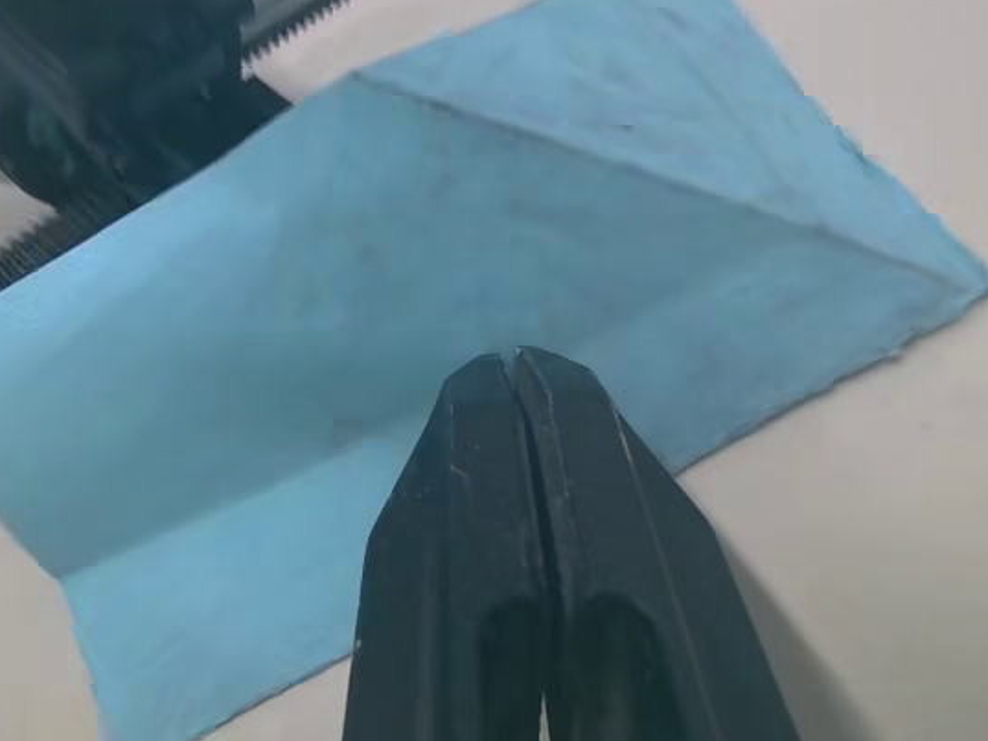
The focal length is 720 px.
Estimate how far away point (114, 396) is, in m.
0.099
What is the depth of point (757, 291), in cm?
10.2
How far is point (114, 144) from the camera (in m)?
0.109
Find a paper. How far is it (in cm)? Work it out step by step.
Location: (595, 177)
Edge pixels: (23, 544), (818, 106)
Size in pixels = √((818 - 23)² + (544 - 106)²) = 908 px
Physical size ≈ 13.6 cm
Depth = focal length · physical size / size in pixels = 720 · 13.6 / 908 = 10.8 cm
